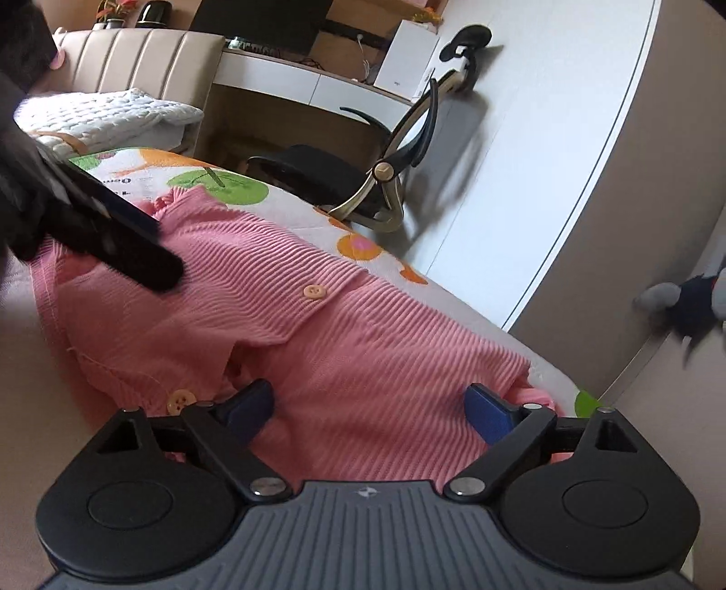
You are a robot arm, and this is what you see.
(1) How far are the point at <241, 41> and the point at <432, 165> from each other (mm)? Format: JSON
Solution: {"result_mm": 1140}
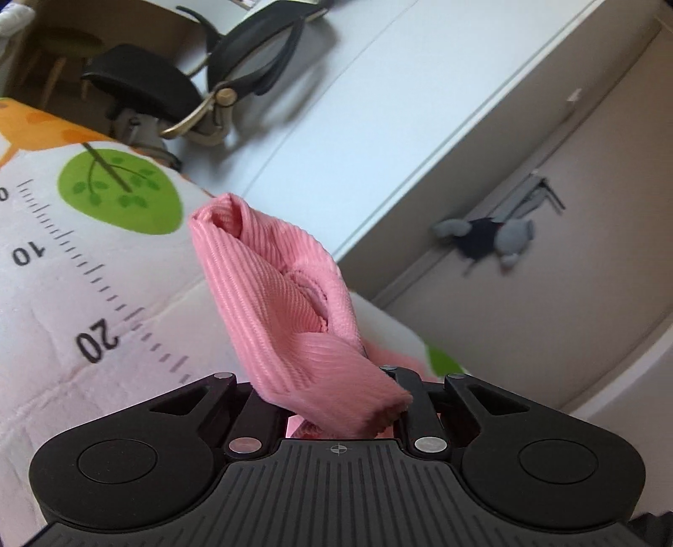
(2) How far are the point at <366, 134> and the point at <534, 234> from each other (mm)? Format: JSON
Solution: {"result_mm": 679}
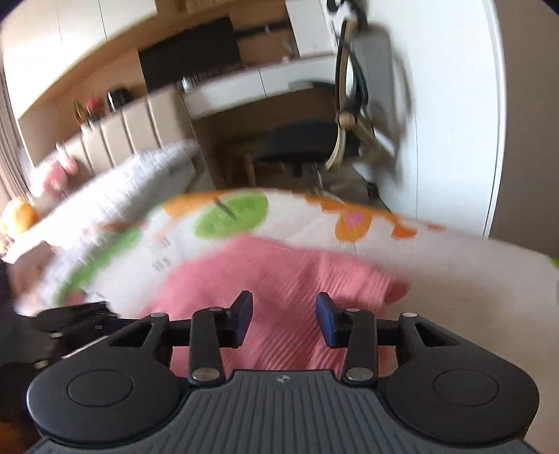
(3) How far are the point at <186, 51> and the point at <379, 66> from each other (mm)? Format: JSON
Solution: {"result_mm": 1289}
